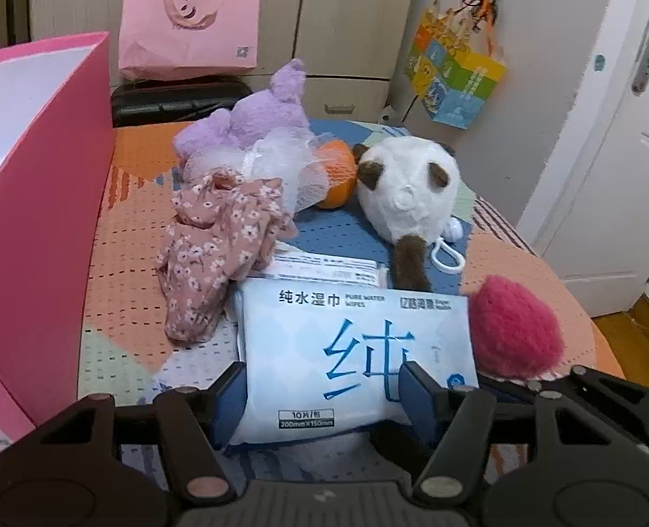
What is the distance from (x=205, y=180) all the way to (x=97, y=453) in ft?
0.504

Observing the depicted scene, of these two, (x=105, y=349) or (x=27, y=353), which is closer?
(x=27, y=353)

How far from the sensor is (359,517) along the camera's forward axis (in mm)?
51

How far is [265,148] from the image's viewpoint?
241 millimetres

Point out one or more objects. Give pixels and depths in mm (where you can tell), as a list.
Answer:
- open pink box (24, 227): 109 mm
- white mesh puff (286, 158)
- orange ball (339, 174): 257 mm
- floral cloth (216, 243): 167 mm
- white panda plush (408, 195): 238 mm
- magenta pompom (515, 329): 181 mm

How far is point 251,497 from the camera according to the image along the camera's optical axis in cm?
5.5

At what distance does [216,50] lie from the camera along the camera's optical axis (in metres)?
0.760

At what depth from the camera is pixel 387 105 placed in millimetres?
1217

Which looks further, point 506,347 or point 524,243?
point 524,243

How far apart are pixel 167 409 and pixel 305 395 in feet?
0.239

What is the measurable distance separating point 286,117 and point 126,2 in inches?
28.78

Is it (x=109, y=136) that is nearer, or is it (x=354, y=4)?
(x=109, y=136)

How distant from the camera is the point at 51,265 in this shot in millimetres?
139

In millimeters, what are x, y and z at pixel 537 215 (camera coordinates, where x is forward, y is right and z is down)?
(787, 468, -108)

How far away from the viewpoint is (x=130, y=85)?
786mm

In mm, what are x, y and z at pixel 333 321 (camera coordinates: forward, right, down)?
(174, 4, 25)

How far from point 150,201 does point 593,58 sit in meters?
0.755

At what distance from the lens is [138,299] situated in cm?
19.9
